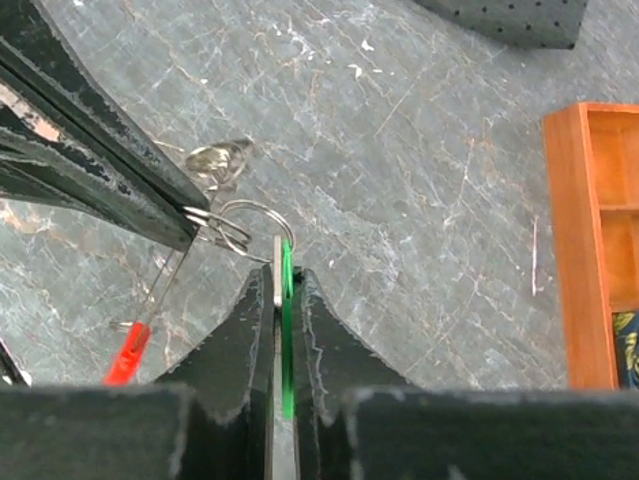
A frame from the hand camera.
Measured from the camera, the spot at pixel (395,344) is 47 cm away.
By my estimate, the spot at pixel (265,222) is 44 cm from the camera.
Seen from the camera, the spot at pixel (101,265) lies at a depth of 40 cm.
Between the spot at pixel (361,145) and the spot at pixel (239,360), the one closer to the camera is the spot at pixel (239,360).
The z-distance from the camera to the spot at pixel (124,98) is 42 cm.
Relative to the camera, the spot at pixel (289,3) sits at a depth of 47 cm.
The straight-line distance between the spot at pixel (124,98) and the spot at pixel (101,265) is 12 cm.
